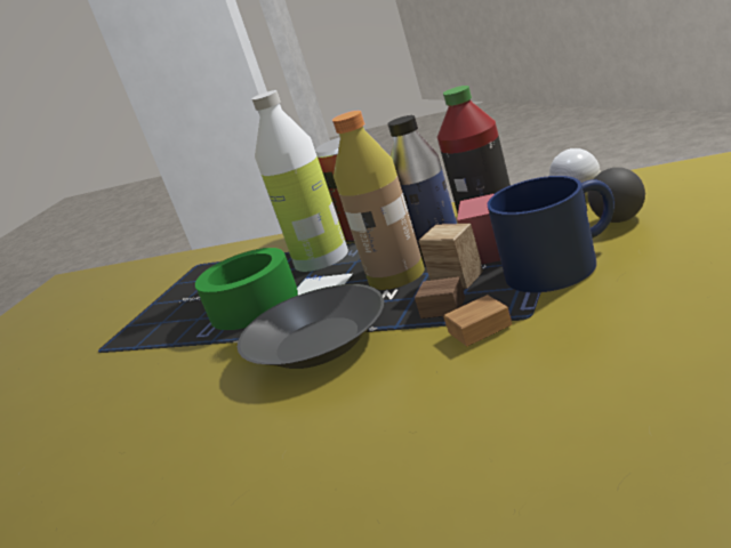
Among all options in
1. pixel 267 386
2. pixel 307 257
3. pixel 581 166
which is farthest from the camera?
pixel 307 257

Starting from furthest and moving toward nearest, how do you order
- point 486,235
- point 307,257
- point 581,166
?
point 307,257 → point 581,166 → point 486,235

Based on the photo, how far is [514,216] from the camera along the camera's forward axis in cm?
69.1

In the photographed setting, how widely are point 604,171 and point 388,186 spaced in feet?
0.721

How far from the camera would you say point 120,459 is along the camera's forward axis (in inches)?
26.49

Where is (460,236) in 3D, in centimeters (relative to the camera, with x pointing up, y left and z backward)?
(3.6, -9.2, -75.6)

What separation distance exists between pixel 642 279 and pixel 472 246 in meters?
0.166

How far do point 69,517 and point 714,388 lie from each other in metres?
0.491

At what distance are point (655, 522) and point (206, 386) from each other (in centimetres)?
44.4

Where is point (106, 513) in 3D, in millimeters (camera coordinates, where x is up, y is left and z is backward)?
(-186, 201, -605)

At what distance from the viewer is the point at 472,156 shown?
0.870 m

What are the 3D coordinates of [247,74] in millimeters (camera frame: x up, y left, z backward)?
(584, 347, -2288)

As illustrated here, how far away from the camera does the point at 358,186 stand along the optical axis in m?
0.777

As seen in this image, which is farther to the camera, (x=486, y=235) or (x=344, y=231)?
(x=344, y=231)

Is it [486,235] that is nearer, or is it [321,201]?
[486,235]

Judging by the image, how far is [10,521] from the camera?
2.086ft

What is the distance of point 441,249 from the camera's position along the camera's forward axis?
76.0 cm

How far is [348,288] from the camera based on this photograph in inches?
31.37

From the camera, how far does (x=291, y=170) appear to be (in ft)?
2.905

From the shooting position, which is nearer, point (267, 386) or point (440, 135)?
point (267, 386)

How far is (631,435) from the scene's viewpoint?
508mm

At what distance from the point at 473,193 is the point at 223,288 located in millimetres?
300

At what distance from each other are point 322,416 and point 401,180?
29.2 centimetres
